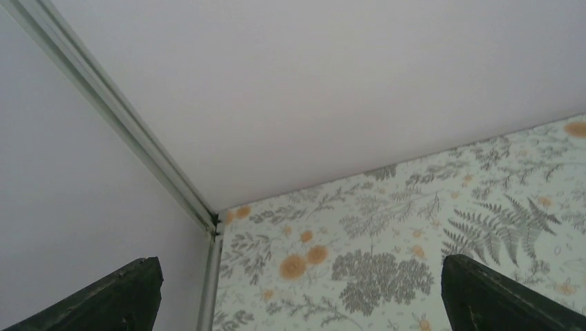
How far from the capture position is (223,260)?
0.487 metres

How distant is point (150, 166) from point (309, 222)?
0.267 meters

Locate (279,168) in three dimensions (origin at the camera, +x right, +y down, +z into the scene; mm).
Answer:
(-26, 7, 530)

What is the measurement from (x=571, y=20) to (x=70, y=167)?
2.101 feet

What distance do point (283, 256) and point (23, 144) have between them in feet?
1.114

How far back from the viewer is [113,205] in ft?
1.235

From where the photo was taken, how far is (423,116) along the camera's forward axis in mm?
479

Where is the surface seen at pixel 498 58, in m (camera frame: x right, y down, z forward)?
(0.287, -0.150, 0.416)

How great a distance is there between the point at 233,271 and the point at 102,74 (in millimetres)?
334

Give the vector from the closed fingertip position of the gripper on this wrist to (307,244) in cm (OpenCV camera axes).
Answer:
(1.9, 8.9, 36.6)

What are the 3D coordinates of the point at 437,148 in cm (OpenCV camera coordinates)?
(25.1, -2.8, 52.0)

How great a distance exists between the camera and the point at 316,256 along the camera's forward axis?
1.452ft

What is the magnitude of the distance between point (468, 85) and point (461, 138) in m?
0.103

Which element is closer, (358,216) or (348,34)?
(348,34)

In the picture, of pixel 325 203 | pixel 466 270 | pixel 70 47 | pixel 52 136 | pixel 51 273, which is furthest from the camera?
pixel 325 203

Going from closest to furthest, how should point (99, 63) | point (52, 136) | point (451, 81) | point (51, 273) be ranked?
point (51, 273) < point (52, 136) < point (99, 63) < point (451, 81)

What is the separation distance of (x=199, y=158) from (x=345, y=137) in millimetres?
248

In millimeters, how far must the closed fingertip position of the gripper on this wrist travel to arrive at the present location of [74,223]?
324

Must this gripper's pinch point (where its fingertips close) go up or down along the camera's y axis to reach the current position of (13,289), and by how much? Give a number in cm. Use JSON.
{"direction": "down", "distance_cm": 7.0}

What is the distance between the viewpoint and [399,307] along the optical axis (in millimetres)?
358

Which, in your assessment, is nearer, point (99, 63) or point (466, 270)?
point (466, 270)

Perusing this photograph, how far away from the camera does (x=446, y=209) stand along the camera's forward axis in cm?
43.3

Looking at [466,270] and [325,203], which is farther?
[325,203]

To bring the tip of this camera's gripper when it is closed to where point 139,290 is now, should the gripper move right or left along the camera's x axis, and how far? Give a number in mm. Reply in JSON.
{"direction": "left", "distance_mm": 45}

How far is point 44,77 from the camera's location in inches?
12.89

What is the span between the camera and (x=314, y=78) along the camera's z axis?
423 mm

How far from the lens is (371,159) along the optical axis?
1.740ft
